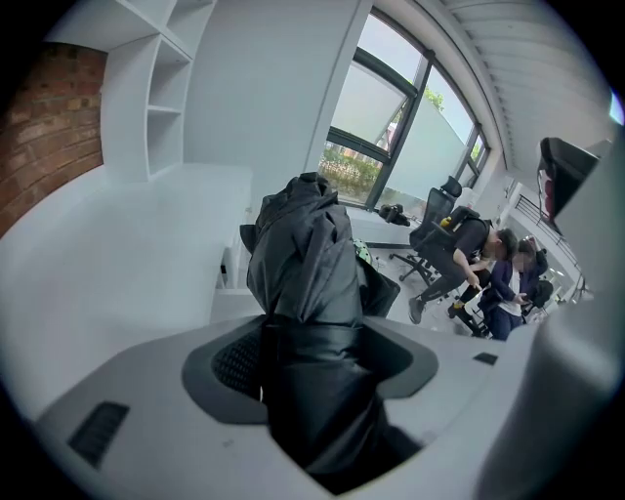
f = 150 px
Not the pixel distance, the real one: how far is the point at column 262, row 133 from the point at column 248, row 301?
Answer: 98.6 centimeters
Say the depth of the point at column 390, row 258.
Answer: 179.5 centimeters
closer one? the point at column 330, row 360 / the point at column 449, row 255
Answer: The point at column 330, row 360
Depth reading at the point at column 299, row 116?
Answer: 76.3 centimeters
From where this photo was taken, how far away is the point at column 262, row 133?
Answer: 76.7 centimeters
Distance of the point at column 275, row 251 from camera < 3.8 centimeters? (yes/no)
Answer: No
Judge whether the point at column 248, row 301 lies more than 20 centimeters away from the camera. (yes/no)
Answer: Yes
